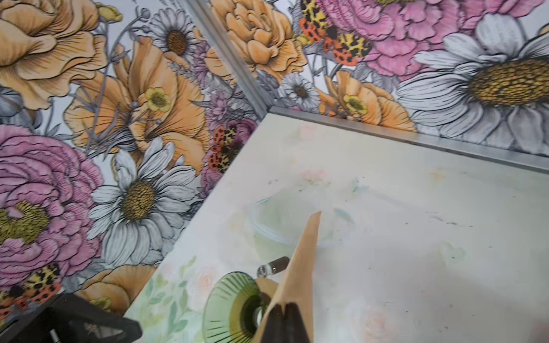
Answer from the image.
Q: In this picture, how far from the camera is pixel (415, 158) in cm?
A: Roughly 49.4 centimeters
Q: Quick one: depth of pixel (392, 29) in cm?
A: Roughly 39.4 centimeters
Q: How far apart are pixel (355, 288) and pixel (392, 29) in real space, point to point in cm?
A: Roughly 40.4 centimeters
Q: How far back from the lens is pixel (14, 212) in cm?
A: Roughly 52.9 centimeters
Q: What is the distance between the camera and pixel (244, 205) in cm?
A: Roughly 66.1 centimeters
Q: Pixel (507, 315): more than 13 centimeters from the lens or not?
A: Yes
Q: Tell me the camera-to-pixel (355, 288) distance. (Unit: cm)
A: Roughly 42.8 centimeters
